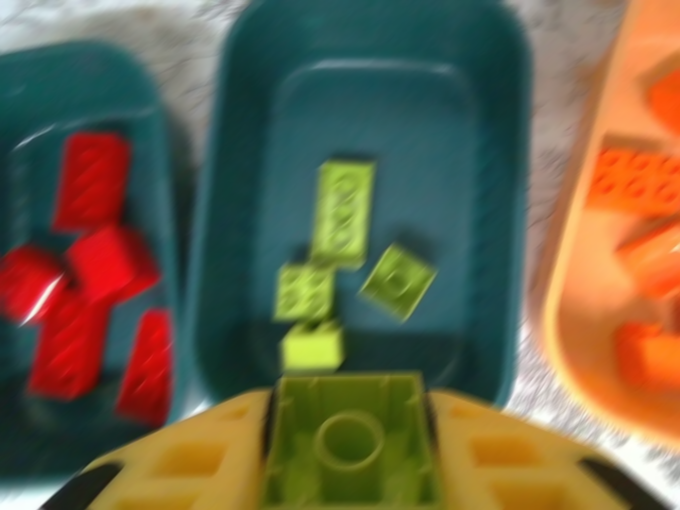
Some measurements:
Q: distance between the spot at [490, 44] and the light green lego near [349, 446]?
About 22.4 centimetres

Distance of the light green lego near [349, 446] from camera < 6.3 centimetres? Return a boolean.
False

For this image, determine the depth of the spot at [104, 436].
About 26.5 centimetres

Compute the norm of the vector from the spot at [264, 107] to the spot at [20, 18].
About 22.3 centimetres

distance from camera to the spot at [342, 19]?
About 24.2 centimetres

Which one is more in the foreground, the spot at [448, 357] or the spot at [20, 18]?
The spot at [448, 357]

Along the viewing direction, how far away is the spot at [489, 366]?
About 22.1 centimetres

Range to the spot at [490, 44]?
About 22.7 centimetres

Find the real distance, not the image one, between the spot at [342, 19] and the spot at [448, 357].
About 21.2 centimetres

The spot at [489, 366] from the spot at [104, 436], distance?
About 24.3 centimetres

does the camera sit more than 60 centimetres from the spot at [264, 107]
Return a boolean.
False

